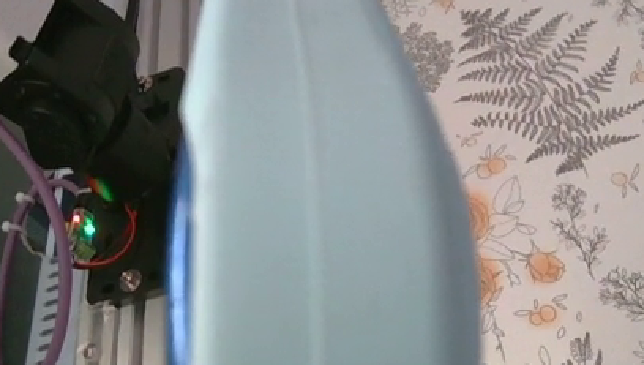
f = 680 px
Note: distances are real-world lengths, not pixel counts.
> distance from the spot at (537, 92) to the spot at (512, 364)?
Around 0.174 meters.
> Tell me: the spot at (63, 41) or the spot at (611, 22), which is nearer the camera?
The spot at (63, 41).
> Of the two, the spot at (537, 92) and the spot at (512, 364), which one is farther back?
The spot at (537, 92).
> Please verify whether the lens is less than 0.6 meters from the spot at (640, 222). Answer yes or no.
Yes.
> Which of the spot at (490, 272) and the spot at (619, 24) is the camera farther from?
The spot at (619, 24).
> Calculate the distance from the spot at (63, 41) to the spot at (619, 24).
Around 0.337 meters.
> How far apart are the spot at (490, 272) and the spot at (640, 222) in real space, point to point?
Around 0.080 meters.
